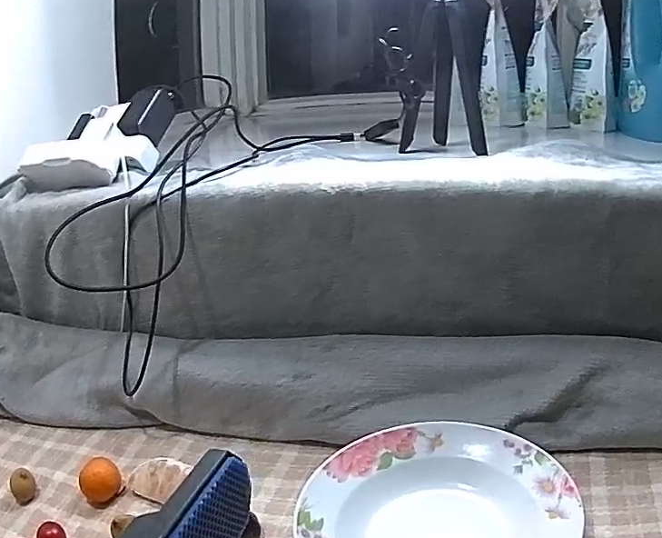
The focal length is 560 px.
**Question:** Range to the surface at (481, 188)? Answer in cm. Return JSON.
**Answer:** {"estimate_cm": 40}

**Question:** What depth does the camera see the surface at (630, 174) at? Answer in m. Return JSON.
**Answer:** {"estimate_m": 0.39}

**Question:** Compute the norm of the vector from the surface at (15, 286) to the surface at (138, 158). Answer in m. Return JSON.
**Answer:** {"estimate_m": 0.20}

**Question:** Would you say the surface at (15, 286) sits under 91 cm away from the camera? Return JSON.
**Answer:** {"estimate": true}

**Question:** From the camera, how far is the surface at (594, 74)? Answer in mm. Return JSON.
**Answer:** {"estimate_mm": 669}

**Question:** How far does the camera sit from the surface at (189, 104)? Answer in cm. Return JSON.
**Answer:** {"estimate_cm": 117}

